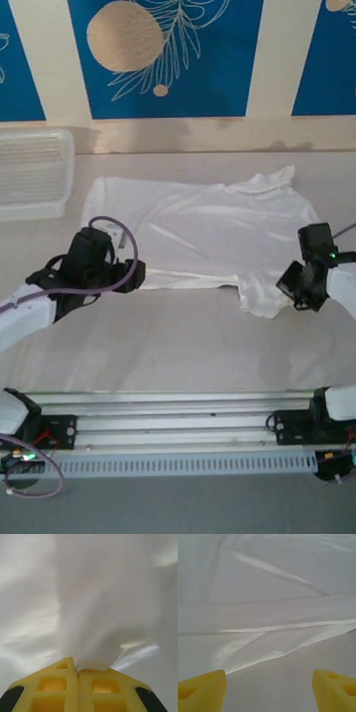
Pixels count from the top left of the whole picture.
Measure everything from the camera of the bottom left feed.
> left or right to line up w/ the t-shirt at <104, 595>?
right
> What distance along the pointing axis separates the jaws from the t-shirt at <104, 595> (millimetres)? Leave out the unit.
44
